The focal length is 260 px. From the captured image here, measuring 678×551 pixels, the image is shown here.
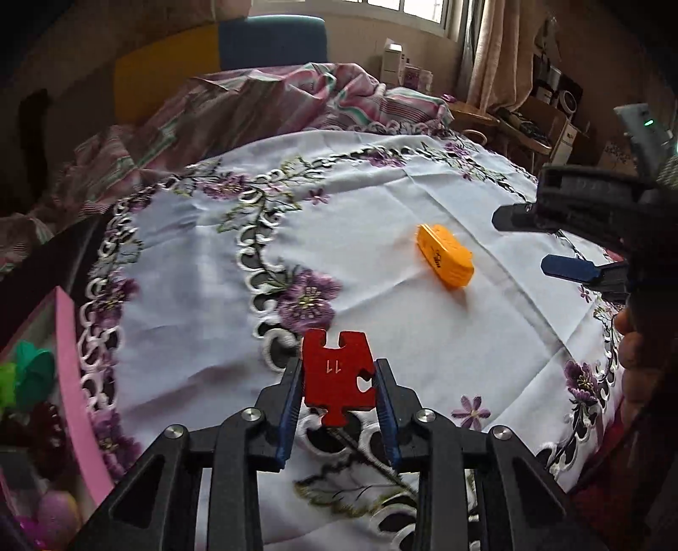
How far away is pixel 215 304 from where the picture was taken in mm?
190

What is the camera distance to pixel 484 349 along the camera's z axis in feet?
0.587

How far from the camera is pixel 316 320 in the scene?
7.41 inches

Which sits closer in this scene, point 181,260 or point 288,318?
point 288,318

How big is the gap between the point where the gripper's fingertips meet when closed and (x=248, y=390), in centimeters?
6.5

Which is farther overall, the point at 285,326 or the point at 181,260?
the point at 181,260

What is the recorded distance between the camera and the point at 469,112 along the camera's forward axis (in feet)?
2.413

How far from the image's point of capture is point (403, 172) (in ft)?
1.083

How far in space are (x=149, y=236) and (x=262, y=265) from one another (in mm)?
154

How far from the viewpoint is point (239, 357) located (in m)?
0.163

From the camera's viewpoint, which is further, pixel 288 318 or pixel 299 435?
pixel 288 318

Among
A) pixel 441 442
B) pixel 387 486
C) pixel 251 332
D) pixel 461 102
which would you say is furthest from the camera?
pixel 461 102

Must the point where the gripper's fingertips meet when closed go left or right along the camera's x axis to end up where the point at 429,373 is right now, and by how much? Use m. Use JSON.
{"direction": "right", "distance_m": 0.064}

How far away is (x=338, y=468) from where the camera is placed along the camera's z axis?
12.6 cm

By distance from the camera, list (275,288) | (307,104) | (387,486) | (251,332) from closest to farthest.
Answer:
(387,486), (251,332), (275,288), (307,104)

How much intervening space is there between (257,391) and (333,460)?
0.207 ft

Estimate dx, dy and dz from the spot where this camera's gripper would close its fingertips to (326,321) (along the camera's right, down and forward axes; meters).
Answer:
(-0.008, -0.017, 0.058)

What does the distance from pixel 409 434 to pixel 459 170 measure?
437 mm

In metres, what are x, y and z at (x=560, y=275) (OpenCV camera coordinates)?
(0.183, -0.018, 0.155)

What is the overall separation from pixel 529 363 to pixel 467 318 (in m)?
0.070

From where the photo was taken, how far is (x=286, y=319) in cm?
18.7

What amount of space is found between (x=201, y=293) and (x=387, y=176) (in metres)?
0.271

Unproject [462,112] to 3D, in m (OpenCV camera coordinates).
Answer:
(0.468, -0.689, 0.709)

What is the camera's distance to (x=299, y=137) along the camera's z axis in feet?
1.202

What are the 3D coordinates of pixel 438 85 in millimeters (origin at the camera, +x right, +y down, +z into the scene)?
(567, -1182, 1013)

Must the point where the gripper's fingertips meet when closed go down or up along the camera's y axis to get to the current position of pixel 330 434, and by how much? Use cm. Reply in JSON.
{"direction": "down", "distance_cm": 4.6}

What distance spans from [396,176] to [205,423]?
351mm
